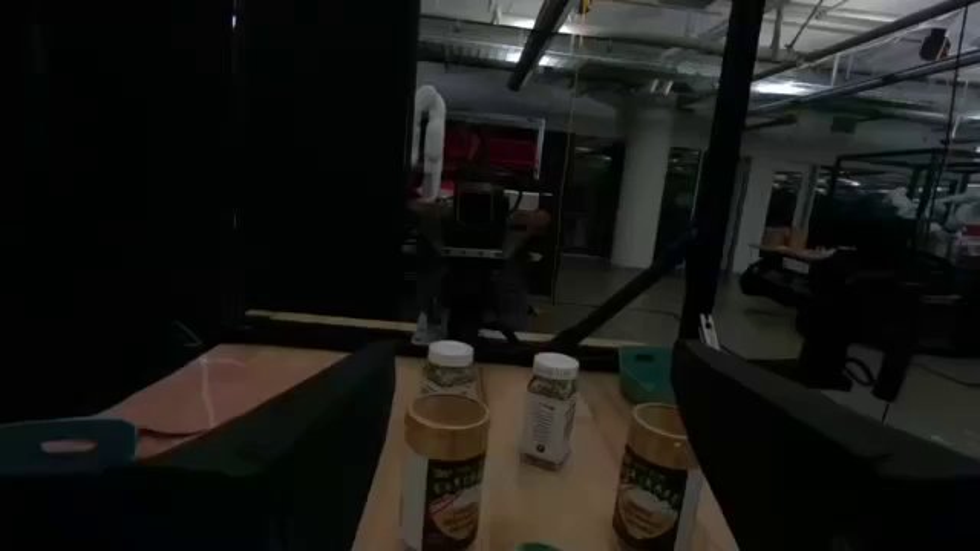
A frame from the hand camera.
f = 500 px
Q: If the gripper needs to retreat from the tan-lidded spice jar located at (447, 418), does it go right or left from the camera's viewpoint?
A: Right
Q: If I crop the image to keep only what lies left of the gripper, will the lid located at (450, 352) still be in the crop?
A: Yes
